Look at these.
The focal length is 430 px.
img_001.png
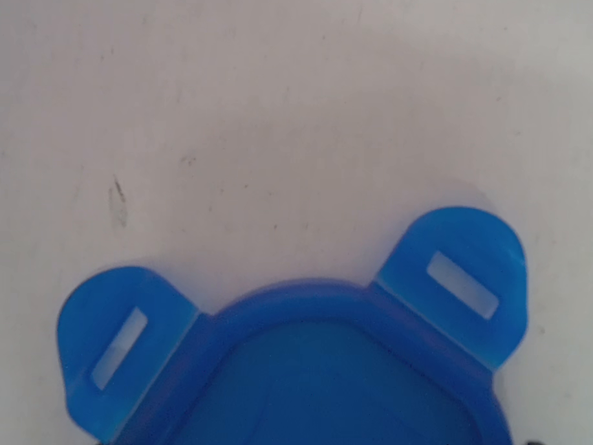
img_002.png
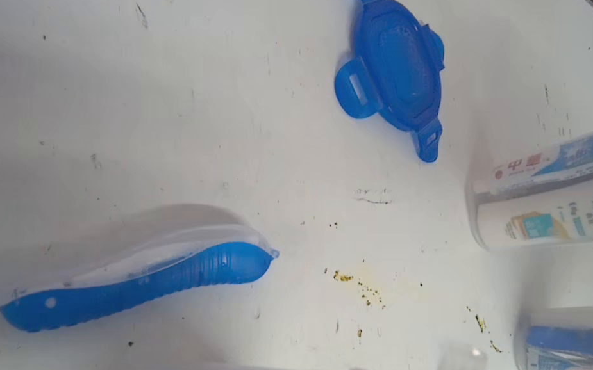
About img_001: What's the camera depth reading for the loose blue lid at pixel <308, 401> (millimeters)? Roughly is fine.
86 millimeters
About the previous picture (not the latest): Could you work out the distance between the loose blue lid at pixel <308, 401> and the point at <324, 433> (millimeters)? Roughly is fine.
6 millimeters
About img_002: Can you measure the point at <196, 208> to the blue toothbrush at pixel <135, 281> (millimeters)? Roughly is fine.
47 millimeters
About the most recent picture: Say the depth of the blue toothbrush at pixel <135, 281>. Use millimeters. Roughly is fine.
175 millimeters
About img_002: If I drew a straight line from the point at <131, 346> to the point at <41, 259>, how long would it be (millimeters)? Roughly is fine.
47 millimeters
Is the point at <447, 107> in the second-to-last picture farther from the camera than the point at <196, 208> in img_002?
no
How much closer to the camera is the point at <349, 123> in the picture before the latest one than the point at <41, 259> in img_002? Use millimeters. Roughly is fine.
68 millimeters
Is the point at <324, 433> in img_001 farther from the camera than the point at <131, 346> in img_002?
no
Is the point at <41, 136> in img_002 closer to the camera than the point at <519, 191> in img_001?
no
